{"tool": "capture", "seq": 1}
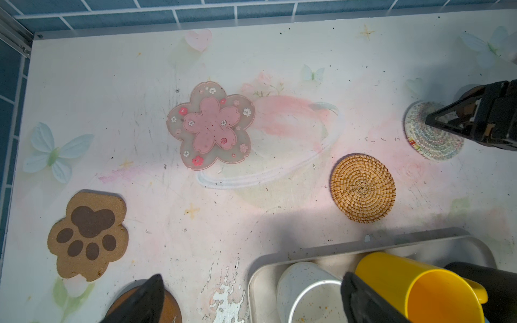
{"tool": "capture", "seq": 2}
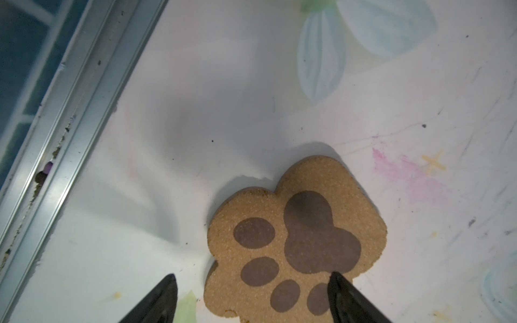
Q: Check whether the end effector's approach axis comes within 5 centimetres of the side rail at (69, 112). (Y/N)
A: N
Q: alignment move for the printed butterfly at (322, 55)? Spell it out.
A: four centimetres to the right, ten centimetres up
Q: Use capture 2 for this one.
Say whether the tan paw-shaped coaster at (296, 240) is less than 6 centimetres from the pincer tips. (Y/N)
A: Y
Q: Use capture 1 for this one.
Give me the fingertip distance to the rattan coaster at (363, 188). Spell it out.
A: twenty-eight centimetres
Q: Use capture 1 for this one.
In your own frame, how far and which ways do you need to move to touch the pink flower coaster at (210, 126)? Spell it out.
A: seven centimetres to the left, one centimetre up, twenty-five centimetres forward
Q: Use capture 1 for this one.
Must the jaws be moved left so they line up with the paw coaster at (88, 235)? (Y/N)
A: Y
